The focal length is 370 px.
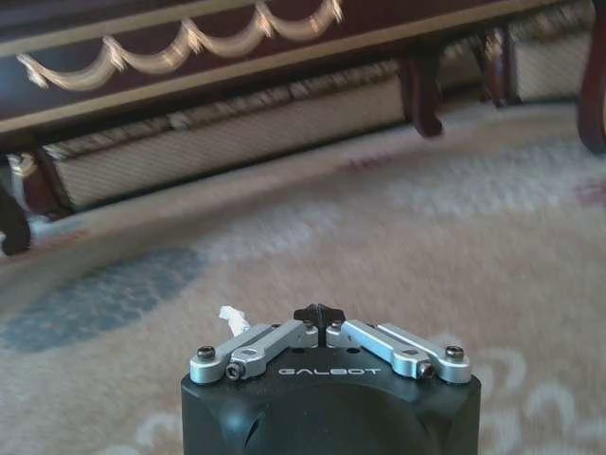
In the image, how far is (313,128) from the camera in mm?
1757

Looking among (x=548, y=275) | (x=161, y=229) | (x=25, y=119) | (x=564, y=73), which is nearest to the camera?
(x=548, y=275)

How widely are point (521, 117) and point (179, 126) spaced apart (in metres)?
1.369

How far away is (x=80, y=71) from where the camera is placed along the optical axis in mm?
511

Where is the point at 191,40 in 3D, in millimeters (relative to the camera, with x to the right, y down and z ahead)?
(-152, -271, 527)

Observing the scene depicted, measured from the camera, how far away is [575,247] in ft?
1.496

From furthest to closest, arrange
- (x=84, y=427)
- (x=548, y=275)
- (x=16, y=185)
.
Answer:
1. (x=16, y=185)
2. (x=548, y=275)
3. (x=84, y=427)

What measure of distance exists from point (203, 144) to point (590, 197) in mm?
1452

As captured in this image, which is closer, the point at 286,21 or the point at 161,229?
the point at 286,21

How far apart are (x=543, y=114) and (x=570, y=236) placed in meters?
1.069

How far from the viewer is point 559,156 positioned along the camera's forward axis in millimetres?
810

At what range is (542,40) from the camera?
1.344 meters

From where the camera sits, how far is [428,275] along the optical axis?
1.569 ft

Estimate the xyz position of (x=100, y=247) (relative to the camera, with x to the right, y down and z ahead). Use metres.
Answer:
(-0.544, 0.050, 1.018)

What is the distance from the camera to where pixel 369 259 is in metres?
0.563

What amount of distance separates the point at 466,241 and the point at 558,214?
5.85 inches

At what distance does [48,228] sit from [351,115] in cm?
141.2

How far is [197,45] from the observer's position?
53.1 centimetres

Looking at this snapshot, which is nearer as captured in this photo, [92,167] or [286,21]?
[286,21]

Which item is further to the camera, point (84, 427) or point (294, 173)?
point (294, 173)

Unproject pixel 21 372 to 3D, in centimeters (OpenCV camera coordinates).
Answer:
(-37.1, 19.1, 49.4)

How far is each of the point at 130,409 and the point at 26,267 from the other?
85.8 centimetres

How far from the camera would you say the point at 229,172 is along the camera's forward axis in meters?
1.789
